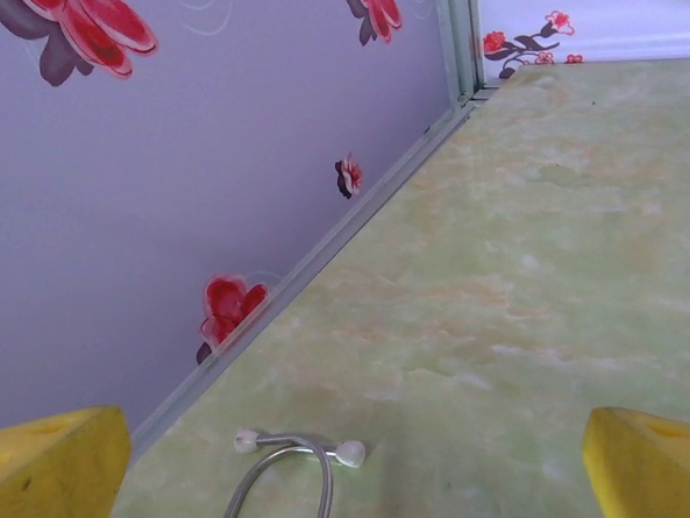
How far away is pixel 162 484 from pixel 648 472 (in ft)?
0.774

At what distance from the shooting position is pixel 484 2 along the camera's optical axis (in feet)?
1.674

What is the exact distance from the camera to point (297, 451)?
0.229 meters

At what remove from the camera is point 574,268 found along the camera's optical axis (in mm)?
272

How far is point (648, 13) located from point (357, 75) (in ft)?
0.926

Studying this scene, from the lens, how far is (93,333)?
0.297 metres

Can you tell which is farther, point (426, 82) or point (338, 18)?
point (426, 82)

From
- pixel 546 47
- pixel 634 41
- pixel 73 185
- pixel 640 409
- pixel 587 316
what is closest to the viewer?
pixel 640 409

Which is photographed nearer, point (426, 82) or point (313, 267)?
point (313, 267)

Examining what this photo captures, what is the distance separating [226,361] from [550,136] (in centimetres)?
32.1

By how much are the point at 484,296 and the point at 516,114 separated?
0.241 m

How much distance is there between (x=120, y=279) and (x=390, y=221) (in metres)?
0.198

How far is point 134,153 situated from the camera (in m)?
0.292

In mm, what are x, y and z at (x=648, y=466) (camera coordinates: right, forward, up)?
(50, 74, -34)

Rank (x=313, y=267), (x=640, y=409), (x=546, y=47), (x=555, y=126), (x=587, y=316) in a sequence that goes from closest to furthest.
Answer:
1. (x=640, y=409)
2. (x=587, y=316)
3. (x=313, y=267)
4. (x=555, y=126)
5. (x=546, y=47)

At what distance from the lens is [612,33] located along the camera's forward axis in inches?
17.85

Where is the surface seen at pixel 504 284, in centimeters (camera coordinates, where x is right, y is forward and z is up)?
(9.7, 27.8, -1.6)

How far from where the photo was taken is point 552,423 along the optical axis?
20.6cm

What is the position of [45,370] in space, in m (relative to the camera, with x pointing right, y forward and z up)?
(-0.183, 0.279, -0.068)

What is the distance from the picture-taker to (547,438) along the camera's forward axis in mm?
202

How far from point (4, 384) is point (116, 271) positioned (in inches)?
3.46

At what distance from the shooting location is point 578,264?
0.892ft

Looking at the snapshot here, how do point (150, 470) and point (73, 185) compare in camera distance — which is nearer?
point (150, 470)
